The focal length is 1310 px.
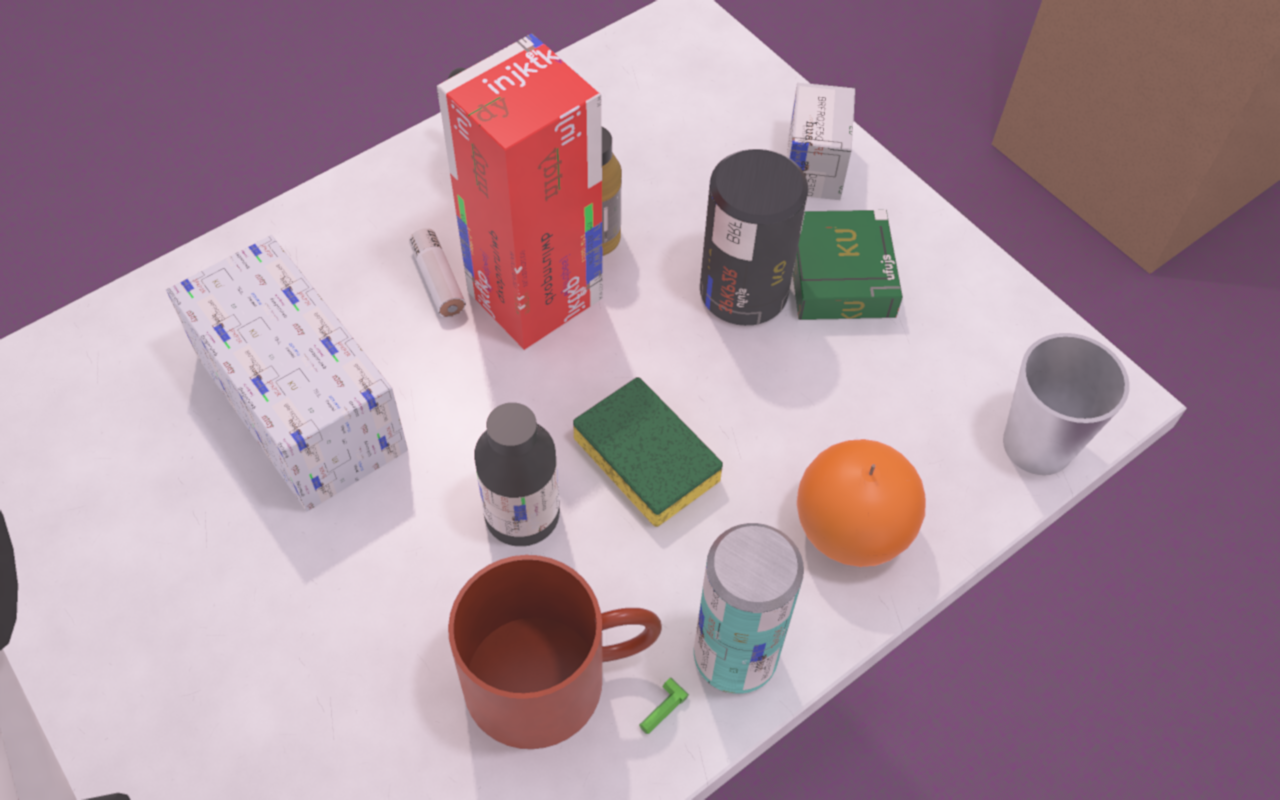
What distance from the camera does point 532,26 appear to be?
2.442 m

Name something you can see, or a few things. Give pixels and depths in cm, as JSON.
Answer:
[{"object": "box", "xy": [290, 371], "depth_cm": 83.2}, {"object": "hex key", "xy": [664, 706], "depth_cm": 79.5}]

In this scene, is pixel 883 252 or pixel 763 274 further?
pixel 883 252

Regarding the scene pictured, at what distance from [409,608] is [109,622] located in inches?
7.37

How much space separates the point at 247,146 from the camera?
89.28 inches

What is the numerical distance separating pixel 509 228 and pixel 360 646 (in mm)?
278

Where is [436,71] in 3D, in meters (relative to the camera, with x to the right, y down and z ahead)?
(-0.368, -0.594, 2.374)

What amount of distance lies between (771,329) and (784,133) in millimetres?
196

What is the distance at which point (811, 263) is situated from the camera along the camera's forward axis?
95.5 centimetres

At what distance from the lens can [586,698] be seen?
2.496 feet

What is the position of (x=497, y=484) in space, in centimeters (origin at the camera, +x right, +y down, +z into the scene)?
(-8.6, 5.1, 79.2)

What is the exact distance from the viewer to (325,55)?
7.842 ft

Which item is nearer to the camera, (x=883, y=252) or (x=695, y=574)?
(x=695, y=574)

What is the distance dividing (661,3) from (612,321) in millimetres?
343

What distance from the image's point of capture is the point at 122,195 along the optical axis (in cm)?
220.3

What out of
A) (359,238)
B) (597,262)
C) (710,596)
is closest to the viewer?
(710,596)

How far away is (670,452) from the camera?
2.856ft

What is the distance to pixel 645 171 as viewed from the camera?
103.5 cm
